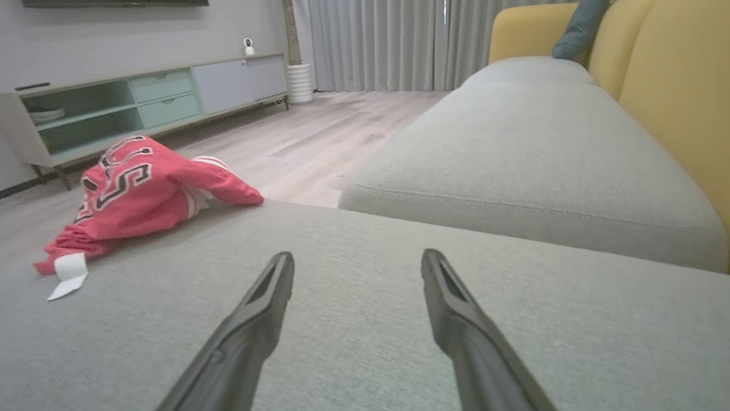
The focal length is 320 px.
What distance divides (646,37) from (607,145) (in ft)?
2.42

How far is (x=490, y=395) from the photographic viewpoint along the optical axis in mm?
61

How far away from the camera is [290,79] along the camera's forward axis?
330.4cm

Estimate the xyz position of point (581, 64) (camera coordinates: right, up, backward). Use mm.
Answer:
(1242, 808, -1911)

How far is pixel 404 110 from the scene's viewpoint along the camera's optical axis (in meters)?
2.80

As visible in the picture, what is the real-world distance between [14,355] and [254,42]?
135.82 inches

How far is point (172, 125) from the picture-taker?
2106mm

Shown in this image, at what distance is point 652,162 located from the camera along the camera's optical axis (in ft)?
1.70

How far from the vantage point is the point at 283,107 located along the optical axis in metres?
3.36

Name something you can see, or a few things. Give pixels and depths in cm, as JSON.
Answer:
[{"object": "garment", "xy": [139, 196], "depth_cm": 32.8}, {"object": "yellow backrest", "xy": [682, 92], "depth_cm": 67.1}, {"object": "low TV cabinet", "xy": [132, 105], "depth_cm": 189.5}]

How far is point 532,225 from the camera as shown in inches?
17.45

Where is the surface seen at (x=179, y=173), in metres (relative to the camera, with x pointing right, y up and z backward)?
(-0.205, 0.036, -0.347)

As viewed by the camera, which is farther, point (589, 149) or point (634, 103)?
point (634, 103)

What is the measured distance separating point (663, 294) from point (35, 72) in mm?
2673

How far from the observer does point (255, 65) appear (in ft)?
8.90

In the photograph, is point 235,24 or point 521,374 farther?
point 235,24

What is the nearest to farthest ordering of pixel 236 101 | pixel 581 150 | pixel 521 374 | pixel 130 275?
pixel 521 374, pixel 130 275, pixel 581 150, pixel 236 101

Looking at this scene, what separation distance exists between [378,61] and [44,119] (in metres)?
3.06
